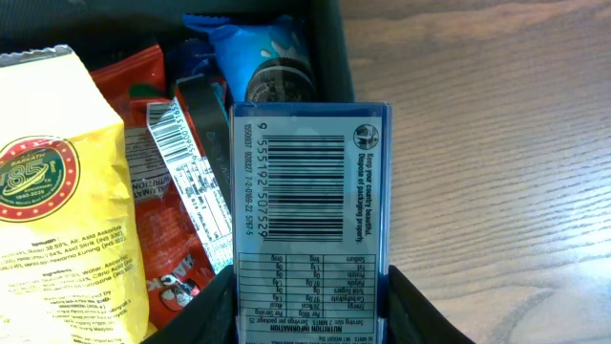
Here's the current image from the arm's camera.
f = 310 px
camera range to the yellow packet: 97 mm
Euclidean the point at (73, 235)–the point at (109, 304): 26 mm
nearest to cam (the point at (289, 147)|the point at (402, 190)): the point at (289, 147)
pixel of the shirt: not in the image
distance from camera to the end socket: no end socket in view
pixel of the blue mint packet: (310, 220)
